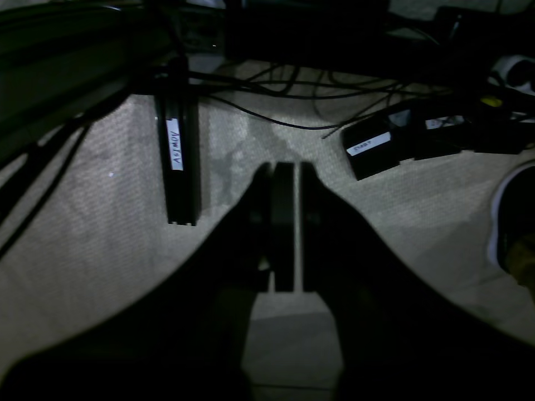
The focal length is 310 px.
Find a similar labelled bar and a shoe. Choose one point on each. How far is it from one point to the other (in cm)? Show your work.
Similar labelled bar: at (176, 156), depth ≈ 54.0 cm
Shoe: at (523, 206), depth ≈ 60.3 cm
Difference across the image ≈ 66.4 cm
Depth difference = 60.3 - 54.0 = 6.3 cm
Total distance = √(difference across the image² + depth difference²) = √(66.4² + 6.3²) = 66.7 cm
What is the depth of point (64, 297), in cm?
70.4
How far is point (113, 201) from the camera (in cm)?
58.6
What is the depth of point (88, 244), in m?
0.631
